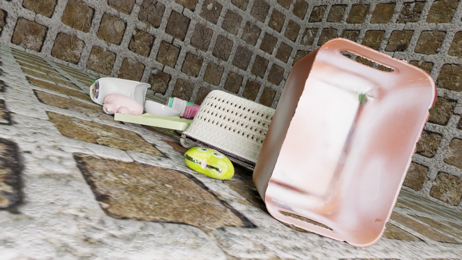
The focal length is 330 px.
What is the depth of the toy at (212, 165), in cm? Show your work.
Edge pixels: (184, 152), (234, 172)
Physical span ≈ 9.3 cm
Apparent span = √((234 - 184)² + (172 - 152)²) = 54 px
Distance from the camera = focal length · physical span / apparent span = 330 · 9.3 / 54 = 56.8 cm
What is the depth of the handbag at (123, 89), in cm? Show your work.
Edge pixels: (89, 89), (146, 93)
Physical span ≈ 17.4 cm
Apparent span = √((146 - 89)² + (93 - 89)²) = 57 px
Distance from the camera = focal length · physical span / apparent span = 330 · 17.4 / 57 = 100.7 cm
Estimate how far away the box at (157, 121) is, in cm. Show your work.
Edge pixels: (114, 113), (189, 125)
Physical span ≈ 18.2 cm
Apparent span = √((189 - 114)² + (125 - 113)²) = 76 px
Distance from the camera = focal length · physical span / apparent span = 330 · 18.2 / 76 = 79.0 cm
